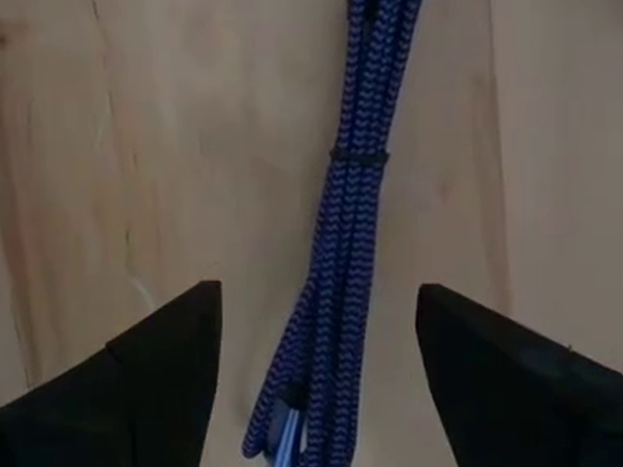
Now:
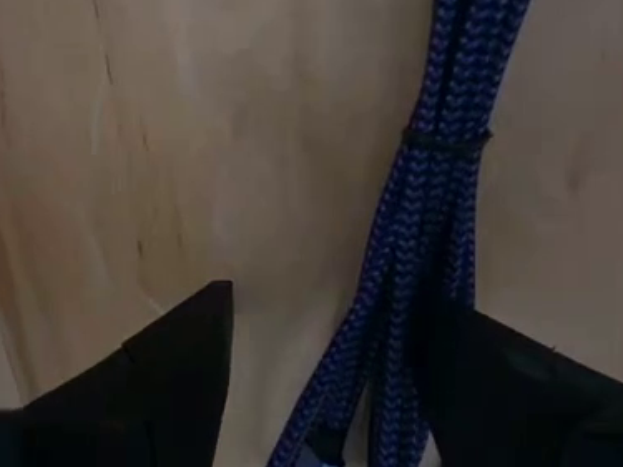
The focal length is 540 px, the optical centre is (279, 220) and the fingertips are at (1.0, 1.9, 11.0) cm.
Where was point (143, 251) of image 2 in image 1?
[129, 239]
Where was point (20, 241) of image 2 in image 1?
[35, 236]
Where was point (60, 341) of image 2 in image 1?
[61, 315]
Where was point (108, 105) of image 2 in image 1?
[109, 129]
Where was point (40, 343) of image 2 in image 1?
[44, 317]
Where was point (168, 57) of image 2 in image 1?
[155, 99]
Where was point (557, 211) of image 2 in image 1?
[433, 210]
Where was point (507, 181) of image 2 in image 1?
[398, 192]
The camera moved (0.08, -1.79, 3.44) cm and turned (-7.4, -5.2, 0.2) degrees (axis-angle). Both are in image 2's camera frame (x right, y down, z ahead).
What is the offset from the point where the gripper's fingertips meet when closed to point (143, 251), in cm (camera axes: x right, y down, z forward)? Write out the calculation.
Same point in image 1: (129, 239)
Lens distortion: small
Without the rotation = (129, 239) rotated by (7.4, 5.2, -0.2) degrees = (180, 170)
Parallax in y = 170 - 251 = -81 px
Pixels from centre = 170 - 220 = -50 px
Depth = (focal length × move down - pixels from centre × move ahead) / parallax = (540 × (-1.79) - (-50) × 3.44) / (-81) = (-966.6 - (-172)) / (-81) = -794.6 / (-81) = 9.8 cm
Right of the camera = (x - centre x) × depth / focal length = (143 - 279) × 9.8 / 540 = -2.5 cm
Down from the camera = (y - centre y) × depth / focal length = (251 - 220) × 9.8 / 540 = 0.6 cm
From the fingertips = (right, down, depth) - fingertips = (-2.5, 0.6, 9.8) - (1.0, 1.9, 11.0) = (-3.5, -1.3, -1.2) cm
Would closing now pinch that exact spot? maybe
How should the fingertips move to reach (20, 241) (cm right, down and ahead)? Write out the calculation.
Same point in image 1: (35, 236)
Lens distortion: small
Without the rotation = (35, 236) rotated by (7.4, 5.2, -0.2) degrees = (91, 167)
Parallax in y = 167 - 241 = -74 px
Pixels from centre = 167 - 220 = -53 px
Depth = (focal length × move down - pixels from centre × move ahead) / parallax = (540 × (-1.79) - (-53) × 3.44) / (-74) = (-966.6 - (-182.32)) / (-74) = -784.28 / (-74) = 10.6 cm
Right of the camera = (x - centre x) × depth / focal length = (20 - 279) × 10.6 / 540 = -5.1 cm
Down from the camera = (y - centre y) × depth / focal length = (241 - 220) × 10.6 / 540 = 0.4 cm
From the fingertips = (right, down, depth) - fingertips = (-5.1, 0.4, 10.6) - (1.0, 1.9, 11.0) = (-6.1, -1.5, -0.4) cm
Would closing now pinch that exact spot? no
